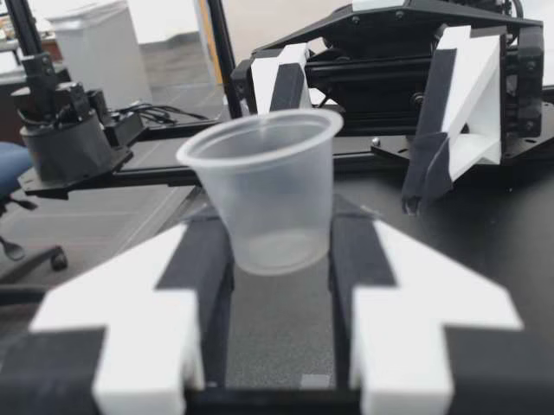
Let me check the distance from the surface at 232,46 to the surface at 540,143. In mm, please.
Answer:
463 mm.
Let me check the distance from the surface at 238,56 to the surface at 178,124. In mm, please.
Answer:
155 mm.
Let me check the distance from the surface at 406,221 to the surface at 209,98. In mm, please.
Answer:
3704 mm.
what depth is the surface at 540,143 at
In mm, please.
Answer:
527 mm.
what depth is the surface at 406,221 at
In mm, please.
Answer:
510 mm.
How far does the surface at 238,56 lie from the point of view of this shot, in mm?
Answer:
822 mm.
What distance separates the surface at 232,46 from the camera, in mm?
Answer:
813 mm.
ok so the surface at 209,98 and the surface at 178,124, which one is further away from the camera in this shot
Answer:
The surface at 209,98.
